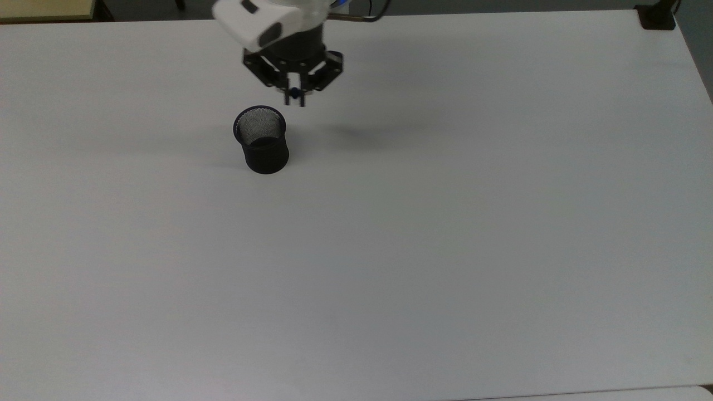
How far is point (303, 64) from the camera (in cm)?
63.3
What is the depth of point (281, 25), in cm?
52.7
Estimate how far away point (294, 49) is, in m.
0.585
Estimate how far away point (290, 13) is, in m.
0.519
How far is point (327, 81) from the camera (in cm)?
67.3
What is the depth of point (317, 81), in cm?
67.9
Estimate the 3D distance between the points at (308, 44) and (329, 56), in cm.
6.2
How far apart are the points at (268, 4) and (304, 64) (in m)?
0.126
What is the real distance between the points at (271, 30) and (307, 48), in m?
0.072
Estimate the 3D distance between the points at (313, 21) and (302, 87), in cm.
14.7
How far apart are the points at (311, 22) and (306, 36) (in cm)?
2.6
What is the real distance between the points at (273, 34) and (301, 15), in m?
0.036
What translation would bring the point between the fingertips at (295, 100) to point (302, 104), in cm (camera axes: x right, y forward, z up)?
1.2, -0.9, -0.8
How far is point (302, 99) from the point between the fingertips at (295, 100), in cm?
2.3
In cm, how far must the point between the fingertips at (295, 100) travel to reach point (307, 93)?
3.2
